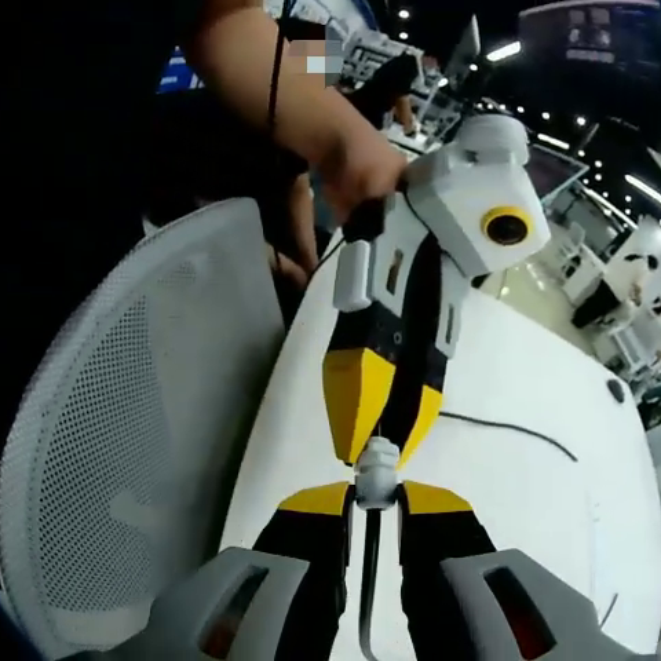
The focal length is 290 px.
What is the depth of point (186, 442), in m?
0.22
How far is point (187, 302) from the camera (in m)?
0.22
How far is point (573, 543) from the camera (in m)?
0.30
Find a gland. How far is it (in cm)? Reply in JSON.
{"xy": [378, 475], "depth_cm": 11.2}
